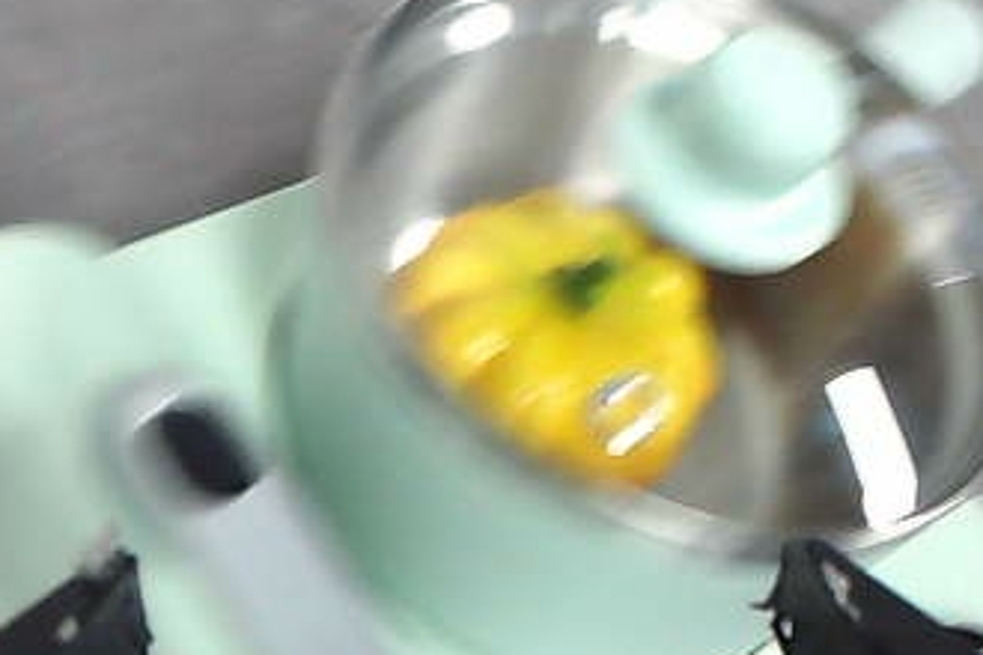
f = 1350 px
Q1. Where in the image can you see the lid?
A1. (668, 251)

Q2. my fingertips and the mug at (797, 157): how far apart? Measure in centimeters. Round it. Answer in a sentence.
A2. I'd need a view that shows the mug, and this one doesn't.

